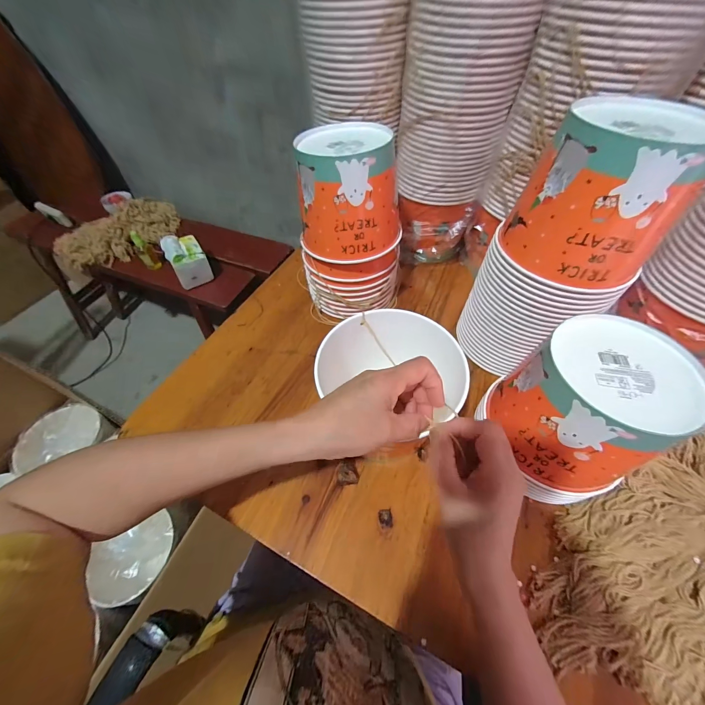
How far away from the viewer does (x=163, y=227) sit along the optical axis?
40.24 inches

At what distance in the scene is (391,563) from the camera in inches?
12.93

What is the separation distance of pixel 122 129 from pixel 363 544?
1820 mm

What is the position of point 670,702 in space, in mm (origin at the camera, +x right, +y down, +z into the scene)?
(277, 306, 260)

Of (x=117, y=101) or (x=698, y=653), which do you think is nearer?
(x=698, y=653)

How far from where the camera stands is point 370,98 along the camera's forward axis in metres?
0.45

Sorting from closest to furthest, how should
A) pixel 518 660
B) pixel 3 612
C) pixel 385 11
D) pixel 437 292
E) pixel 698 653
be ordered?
pixel 3 612 → pixel 518 660 → pixel 698 653 → pixel 385 11 → pixel 437 292

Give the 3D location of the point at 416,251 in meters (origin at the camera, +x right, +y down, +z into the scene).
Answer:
(0.130, -0.205, 0.604)

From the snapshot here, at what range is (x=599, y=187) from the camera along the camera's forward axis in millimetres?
267

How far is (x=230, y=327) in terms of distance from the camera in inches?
21.07

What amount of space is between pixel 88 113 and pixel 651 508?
1.99 metres

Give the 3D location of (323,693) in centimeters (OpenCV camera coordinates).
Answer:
(-2.2, 25.2, 22.0)

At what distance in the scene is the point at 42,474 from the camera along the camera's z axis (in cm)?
21.2

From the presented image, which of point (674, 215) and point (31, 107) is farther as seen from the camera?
point (31, 107)

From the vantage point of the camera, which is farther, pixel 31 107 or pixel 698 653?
pixel 31 107

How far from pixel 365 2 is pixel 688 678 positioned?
2.632ft

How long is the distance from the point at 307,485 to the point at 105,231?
104.4cm

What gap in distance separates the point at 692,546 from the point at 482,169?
0.54m

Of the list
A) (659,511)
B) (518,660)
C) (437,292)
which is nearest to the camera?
(518,660)

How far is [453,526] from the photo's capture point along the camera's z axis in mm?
233

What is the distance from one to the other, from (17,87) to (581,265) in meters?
1.68

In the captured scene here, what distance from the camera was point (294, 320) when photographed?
539mm

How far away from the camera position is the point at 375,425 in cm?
22.9
